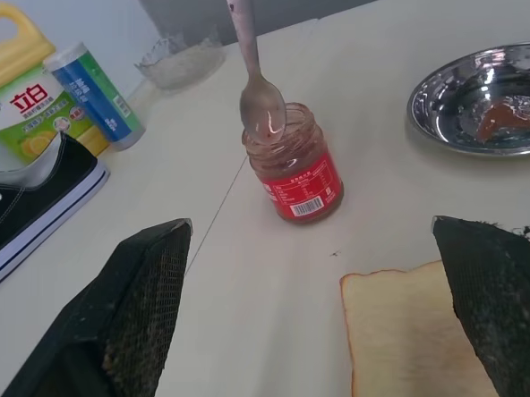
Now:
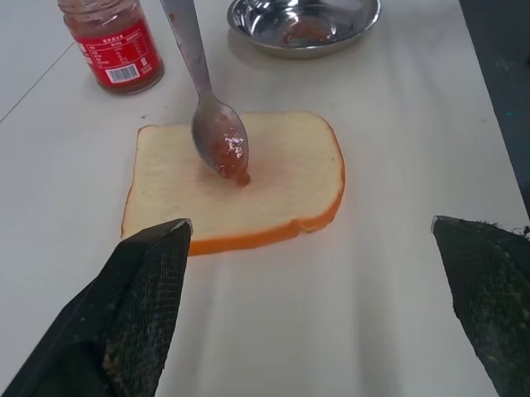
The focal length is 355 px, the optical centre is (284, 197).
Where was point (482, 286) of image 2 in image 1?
on the gripper
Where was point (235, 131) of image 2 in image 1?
hidden
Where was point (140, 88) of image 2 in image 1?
[322, 215]
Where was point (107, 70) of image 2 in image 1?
[292, 205]
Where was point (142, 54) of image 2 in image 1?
[327, 184]
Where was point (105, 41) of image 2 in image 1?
[292, 181]
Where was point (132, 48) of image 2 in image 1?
[318, 181]
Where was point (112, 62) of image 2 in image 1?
[297, 198]
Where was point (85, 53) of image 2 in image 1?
[270, 192]
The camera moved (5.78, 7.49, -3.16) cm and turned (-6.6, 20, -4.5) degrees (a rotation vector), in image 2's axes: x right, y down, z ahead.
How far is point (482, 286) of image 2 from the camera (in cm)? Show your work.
Same point in image 1: it moves with the camera, so can't triangulate
Depth ≈ 7.8 cm
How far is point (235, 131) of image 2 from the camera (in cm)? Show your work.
Same point in image 1: hidden, so can't triangulate
Depth ≈ 18.9 cm
